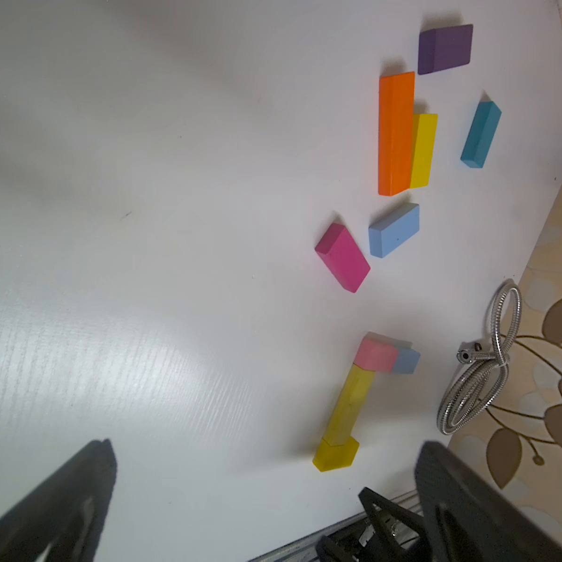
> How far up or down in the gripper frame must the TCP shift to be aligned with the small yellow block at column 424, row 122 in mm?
80 up
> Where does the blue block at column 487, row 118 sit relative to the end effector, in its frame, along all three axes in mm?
240 right, then 81 up, then 315 forward
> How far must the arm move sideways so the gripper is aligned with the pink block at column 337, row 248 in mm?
59 right
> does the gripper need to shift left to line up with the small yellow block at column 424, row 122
No
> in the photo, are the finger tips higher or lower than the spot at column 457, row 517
Higher
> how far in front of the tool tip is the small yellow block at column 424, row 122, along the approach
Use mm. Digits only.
245
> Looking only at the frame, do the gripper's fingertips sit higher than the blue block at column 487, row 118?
No
